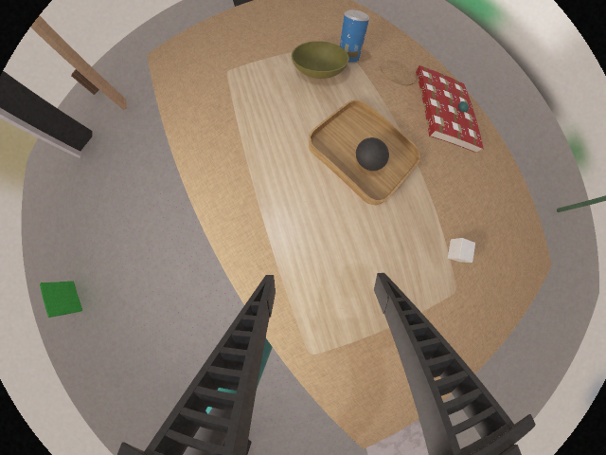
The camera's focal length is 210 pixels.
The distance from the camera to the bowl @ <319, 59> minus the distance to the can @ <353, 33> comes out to 0.087 metres.
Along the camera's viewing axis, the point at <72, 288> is 1.052 metres out.
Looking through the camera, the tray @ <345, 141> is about 0.361 metres away.
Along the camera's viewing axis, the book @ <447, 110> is 0.346 metres out.
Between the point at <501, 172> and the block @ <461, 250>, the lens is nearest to the block @ <461, 250>.
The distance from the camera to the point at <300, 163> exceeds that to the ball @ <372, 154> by 0.059 metres.
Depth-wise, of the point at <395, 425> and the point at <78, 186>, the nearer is the point at <395, 425>.
